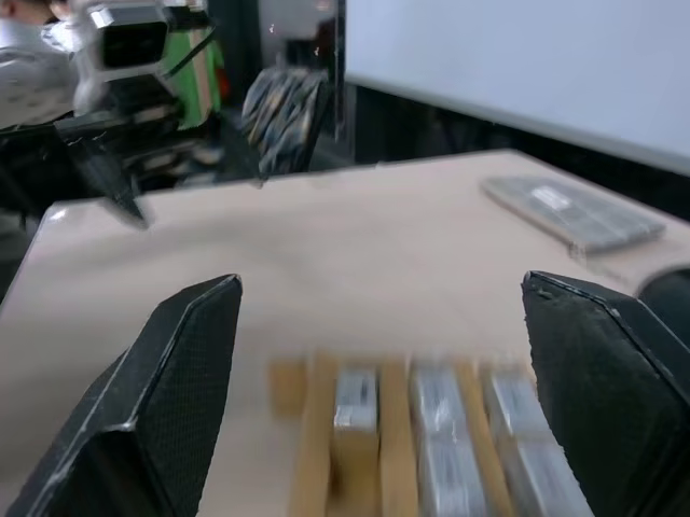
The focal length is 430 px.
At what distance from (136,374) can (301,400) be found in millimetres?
223

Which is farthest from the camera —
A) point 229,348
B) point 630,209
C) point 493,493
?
point 630,209

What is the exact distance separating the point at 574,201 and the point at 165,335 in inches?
22.32

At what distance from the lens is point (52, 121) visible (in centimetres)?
30.1

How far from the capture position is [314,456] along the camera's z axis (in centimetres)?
22.1

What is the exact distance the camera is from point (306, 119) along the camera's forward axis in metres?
1.213

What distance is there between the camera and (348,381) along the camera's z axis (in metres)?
0.257

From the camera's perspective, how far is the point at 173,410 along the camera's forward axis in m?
0.064

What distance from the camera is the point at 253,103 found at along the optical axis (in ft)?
4.412

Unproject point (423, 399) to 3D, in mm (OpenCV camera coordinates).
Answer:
(47, 81, 246)

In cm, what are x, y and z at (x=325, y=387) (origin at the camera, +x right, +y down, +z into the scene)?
(-0.9, 7.8, 25.8)

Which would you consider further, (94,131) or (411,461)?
(94,131)

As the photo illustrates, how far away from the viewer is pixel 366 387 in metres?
0.250

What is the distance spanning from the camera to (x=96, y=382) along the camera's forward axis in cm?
6.2

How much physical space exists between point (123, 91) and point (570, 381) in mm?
312

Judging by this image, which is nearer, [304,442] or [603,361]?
[603,361]

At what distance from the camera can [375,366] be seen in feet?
0.875

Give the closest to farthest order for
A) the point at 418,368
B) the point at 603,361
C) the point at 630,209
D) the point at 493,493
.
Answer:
the point at 603,361 < the point at 493,493 < the point at 418,368 < the point at 630,209

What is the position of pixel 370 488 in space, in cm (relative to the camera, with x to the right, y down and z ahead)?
(1.5, 11.8, 21.8)

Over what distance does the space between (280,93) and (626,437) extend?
134.1 centimetres

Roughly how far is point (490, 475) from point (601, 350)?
0.161m

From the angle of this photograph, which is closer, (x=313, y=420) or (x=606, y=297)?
(x=606, y=297)

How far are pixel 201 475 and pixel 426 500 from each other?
0.157 m
